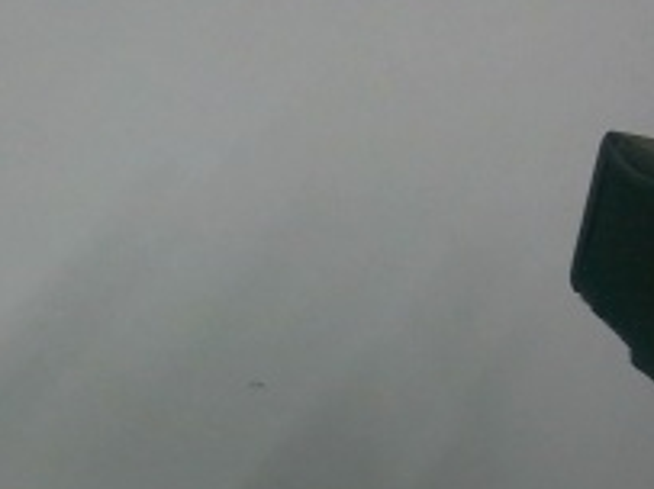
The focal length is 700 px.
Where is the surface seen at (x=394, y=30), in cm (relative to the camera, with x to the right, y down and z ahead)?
(2.0, -6.4, 21.1)

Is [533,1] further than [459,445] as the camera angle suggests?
Yes

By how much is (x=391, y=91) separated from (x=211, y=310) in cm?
8.1

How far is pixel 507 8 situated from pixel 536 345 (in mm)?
106

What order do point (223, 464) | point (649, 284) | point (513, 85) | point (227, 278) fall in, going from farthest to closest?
point (513, 85)
point (227, 278)
point (223, 464)
point (649, 284)

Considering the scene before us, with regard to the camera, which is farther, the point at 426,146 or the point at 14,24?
the point at 14,24

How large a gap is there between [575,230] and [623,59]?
59 millimetres

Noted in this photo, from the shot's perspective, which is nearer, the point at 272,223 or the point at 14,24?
the point at 272,223

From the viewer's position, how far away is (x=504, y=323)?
0.543 feet

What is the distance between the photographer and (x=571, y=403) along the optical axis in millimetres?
157

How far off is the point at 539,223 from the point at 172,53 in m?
0.117

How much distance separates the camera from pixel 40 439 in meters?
0.152

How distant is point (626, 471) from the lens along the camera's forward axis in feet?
0.493

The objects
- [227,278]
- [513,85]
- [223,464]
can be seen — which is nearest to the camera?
[223,464]

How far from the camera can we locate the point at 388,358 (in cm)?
16.2

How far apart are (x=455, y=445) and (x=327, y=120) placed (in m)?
0.090

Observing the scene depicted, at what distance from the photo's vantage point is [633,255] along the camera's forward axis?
0.290ft

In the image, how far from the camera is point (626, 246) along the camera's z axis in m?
0.089

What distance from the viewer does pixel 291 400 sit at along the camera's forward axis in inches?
6.18

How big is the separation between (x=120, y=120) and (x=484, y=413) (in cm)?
12.3

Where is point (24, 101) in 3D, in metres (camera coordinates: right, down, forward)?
(-0.093, -0.044, 0.202)

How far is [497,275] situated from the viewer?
17.1 cm

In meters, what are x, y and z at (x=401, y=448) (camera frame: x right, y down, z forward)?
(0.014, 0.042, 0.152)
